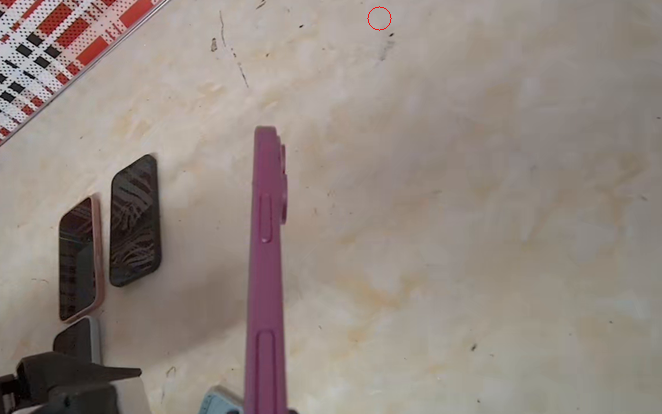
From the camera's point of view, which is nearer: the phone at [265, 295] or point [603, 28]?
the phone at [265, 295]
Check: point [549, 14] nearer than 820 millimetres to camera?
yes
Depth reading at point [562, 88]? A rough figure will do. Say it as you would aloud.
three hundred fourteen millimetres
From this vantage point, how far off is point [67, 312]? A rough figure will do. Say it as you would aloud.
four hundred nineteen millimetres
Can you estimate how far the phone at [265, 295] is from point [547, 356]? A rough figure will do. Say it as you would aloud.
two hundred thirty-six millimetres
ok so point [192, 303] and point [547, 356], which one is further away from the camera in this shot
point [192, 303]
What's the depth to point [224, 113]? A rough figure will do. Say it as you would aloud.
four hundred thirty-seven millimetres
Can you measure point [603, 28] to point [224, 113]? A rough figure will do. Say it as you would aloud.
three hundred thirty millimetres
